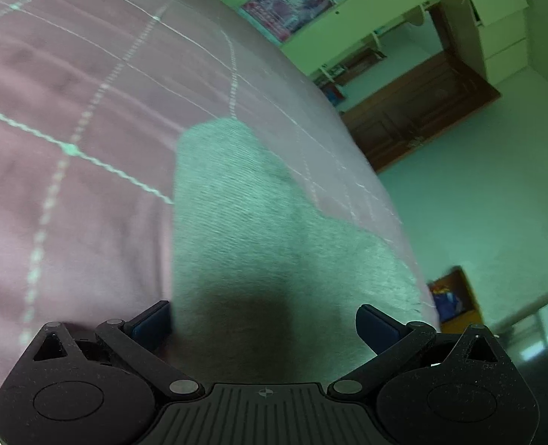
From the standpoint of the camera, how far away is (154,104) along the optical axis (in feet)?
0.65

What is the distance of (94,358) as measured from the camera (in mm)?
75

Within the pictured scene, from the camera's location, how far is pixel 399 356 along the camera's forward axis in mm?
73

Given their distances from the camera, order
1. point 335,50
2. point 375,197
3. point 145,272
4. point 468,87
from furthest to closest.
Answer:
1. point 468,87
2. point 335,50
3. point 375,197
4. point 145,272

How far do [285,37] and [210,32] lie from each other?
141.4 centimetres

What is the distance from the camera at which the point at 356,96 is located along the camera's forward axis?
4626mm

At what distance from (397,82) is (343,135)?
2.37m

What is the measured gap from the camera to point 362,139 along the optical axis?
2.76 m

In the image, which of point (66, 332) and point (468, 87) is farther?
point (468, 87)

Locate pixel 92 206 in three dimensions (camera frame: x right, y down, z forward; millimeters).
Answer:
(-87, -9, 115)

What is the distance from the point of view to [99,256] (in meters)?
0.11

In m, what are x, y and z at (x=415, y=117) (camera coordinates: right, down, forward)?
(1.404, -1.065, 2.408)

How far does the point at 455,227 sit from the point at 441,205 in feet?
0.78

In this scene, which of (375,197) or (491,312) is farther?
(491,312)

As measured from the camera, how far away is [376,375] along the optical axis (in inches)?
2.54

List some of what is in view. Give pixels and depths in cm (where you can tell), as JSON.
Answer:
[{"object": "grey pants", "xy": [251, 220]}, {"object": "pink bedspread", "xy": [60, 190], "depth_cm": 10.3}, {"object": "brown door", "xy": [415, 104], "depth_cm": 243.9}]

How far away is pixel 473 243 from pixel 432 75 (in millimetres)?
1787

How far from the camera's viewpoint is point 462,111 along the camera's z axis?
82.11 inches
